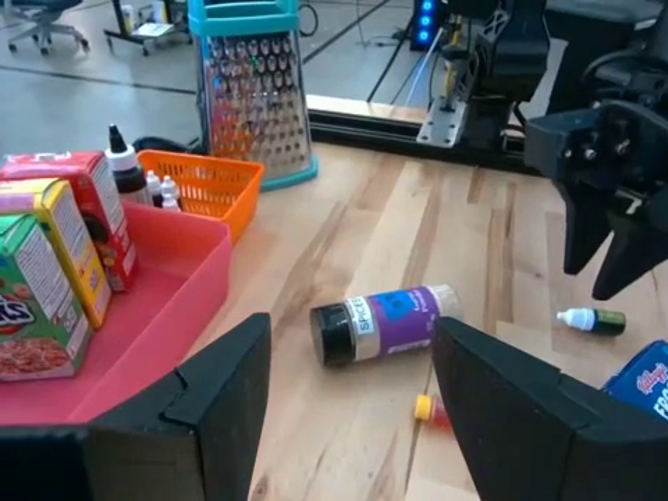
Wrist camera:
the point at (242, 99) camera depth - 50.1 cm
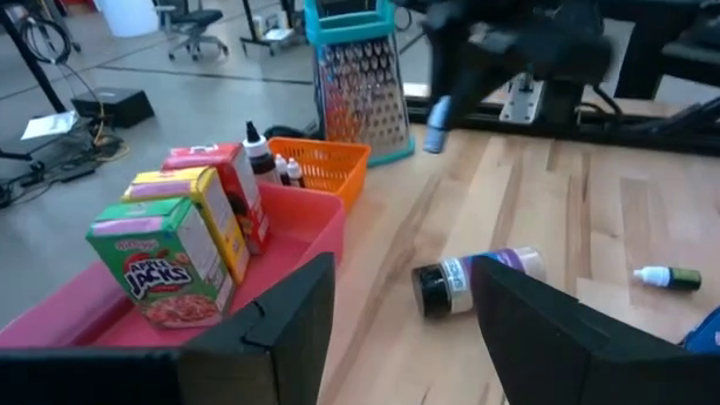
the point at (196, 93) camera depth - 336.7 cm
